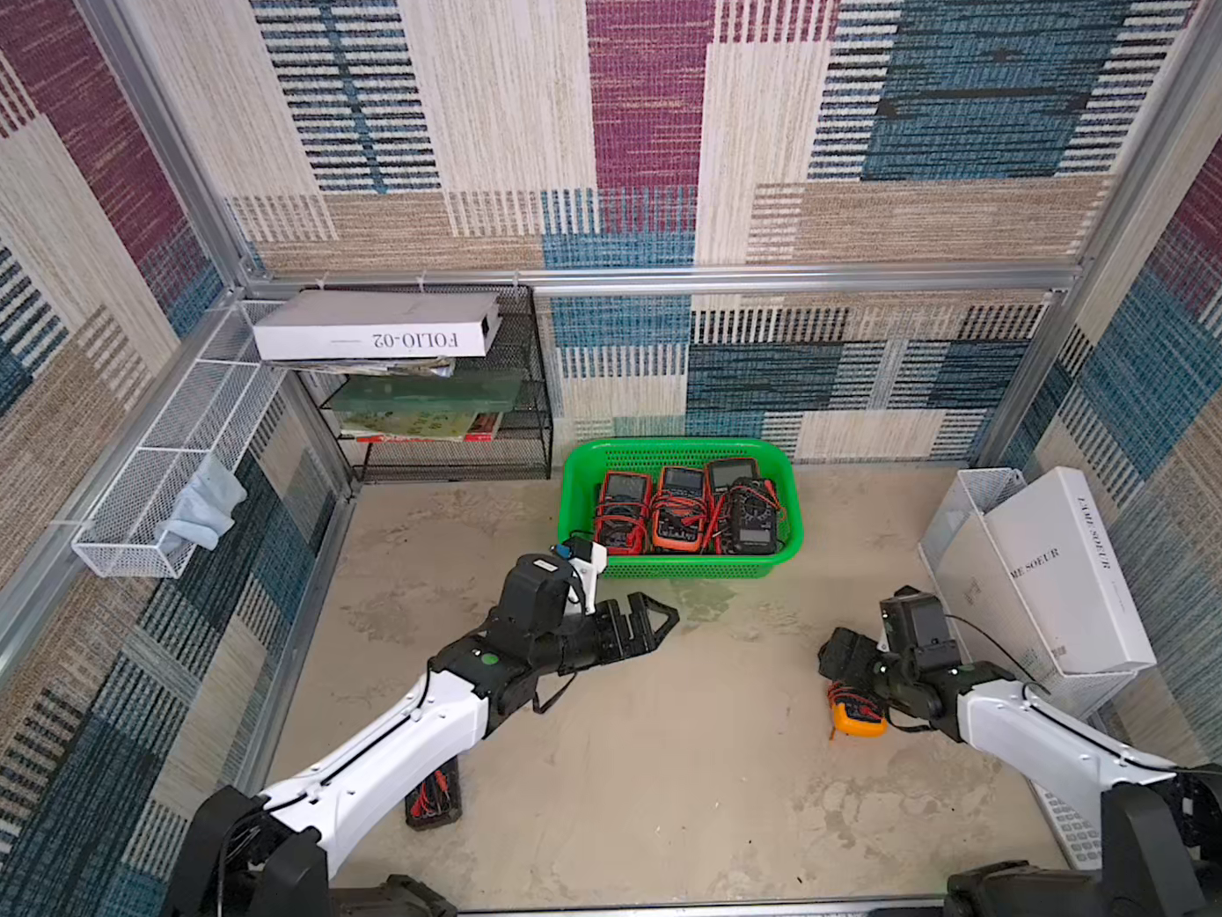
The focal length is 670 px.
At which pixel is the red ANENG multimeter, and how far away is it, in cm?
(726, 473), 108.5 cm
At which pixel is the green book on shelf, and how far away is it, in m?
(394, 405), 0.955 m
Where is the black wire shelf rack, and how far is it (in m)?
(528, 440), 1.034 m
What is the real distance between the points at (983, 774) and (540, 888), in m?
0.588
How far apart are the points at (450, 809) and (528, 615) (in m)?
0.360
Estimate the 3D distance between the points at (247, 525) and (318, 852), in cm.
70.4
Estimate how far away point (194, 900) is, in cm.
42.3
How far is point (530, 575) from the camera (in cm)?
62.9
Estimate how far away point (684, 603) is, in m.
1.055
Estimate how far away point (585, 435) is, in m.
1.211
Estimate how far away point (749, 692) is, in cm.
95.1
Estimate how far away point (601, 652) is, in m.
0.726
